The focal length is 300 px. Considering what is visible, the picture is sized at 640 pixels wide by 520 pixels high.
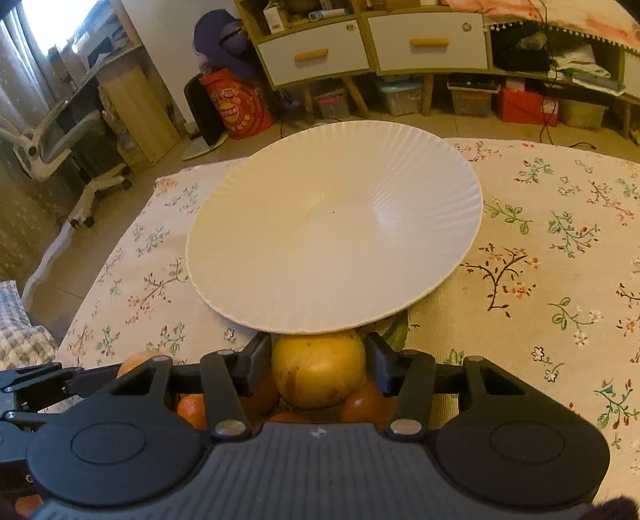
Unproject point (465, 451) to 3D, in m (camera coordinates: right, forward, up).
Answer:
(0.029, 0.045, -0.035)

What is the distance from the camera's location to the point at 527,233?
0.171 m

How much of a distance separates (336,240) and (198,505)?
0.195 metres

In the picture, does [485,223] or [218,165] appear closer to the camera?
[485,223]

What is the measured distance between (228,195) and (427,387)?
8.77 inches

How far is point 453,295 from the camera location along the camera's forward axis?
0.164 metres

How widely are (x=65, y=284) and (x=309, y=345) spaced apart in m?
1.524

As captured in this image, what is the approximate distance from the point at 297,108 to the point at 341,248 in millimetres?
1060

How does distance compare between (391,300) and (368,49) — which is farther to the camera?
(368,49)

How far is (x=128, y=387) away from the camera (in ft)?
0.226

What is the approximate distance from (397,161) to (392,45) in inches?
31.59

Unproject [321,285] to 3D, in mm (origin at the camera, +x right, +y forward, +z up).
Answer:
(2, 180, -8)

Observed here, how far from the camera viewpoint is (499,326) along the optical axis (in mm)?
143

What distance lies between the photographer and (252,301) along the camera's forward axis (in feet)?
0.550

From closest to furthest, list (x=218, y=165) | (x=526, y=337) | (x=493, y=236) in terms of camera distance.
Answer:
(x=526, y=337), (x=493, y=236), (x=218, y=165)

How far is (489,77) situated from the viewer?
70.3 cm

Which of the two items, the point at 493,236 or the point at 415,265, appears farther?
the point at 493,236

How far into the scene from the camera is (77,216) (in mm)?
1387

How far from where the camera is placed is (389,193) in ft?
0.724

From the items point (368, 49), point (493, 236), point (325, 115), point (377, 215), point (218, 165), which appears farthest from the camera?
point (325, 115)

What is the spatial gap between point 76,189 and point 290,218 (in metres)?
1.997

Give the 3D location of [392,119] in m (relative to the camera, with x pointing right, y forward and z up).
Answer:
(0.269, 0.946, 0.549)

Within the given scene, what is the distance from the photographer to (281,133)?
1.042m
